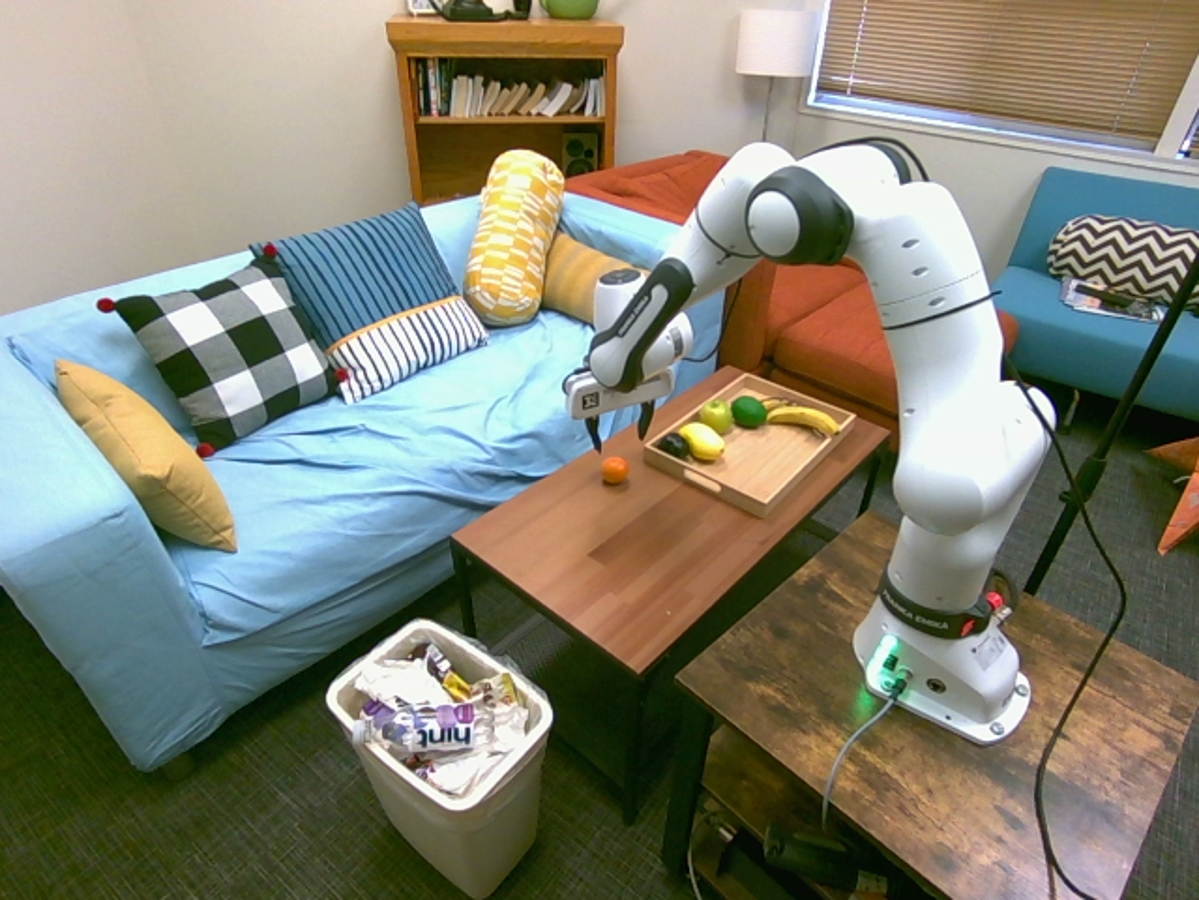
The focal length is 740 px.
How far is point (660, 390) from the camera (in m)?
1.337
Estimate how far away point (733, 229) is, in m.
0.910
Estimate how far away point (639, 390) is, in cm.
131.9
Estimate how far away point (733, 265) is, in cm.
95.6
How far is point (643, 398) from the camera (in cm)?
133.3
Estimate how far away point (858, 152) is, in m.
0.807
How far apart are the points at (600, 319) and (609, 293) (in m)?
0.052
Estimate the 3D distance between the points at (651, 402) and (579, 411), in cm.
14.3
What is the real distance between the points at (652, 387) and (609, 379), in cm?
22.9
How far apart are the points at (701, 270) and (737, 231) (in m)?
0.074
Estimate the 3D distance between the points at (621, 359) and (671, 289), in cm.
14.5
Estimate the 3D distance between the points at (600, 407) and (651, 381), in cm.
10.2
